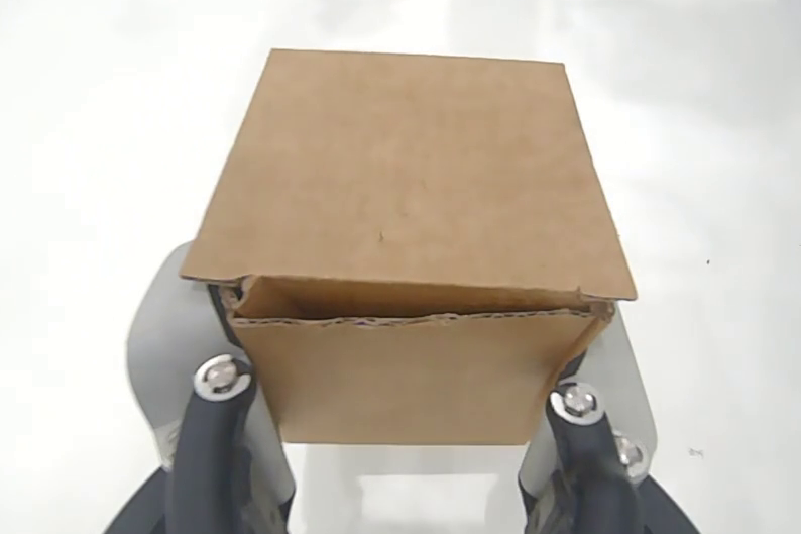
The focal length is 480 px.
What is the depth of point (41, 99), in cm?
30.5
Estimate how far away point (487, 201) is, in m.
0.10
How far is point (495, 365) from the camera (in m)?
0.10
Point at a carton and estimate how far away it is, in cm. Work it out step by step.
Location: (410, 195)
Edge pixels: (193, 242), (624, 257)
Apparent size = √((624 − 193)² + (257 − 242)²) = 431 px
Actual size ≈ 8.2 cm
Distance from the camera = focal length × actual size / apparent size = 480 × 8.2 / 431 = 9.1 cm
